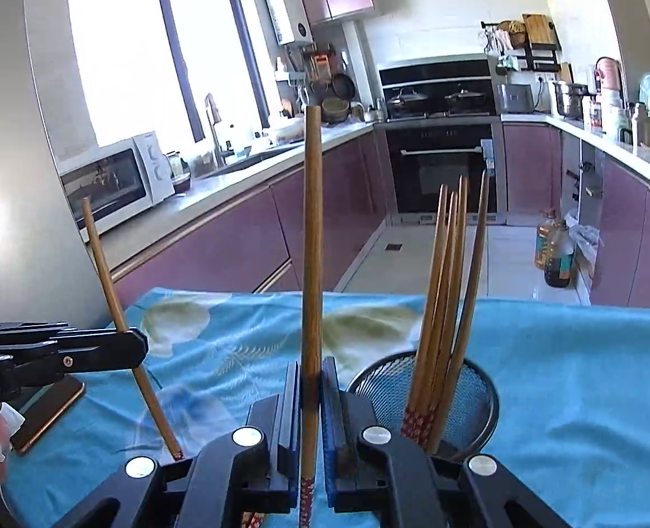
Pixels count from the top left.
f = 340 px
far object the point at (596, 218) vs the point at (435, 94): the point at (435, 94)
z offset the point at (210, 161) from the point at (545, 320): 4 feet
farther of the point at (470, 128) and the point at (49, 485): the point at (470, 128)
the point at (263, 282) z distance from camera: 4 feet
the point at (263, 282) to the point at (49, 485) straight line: 3 feet
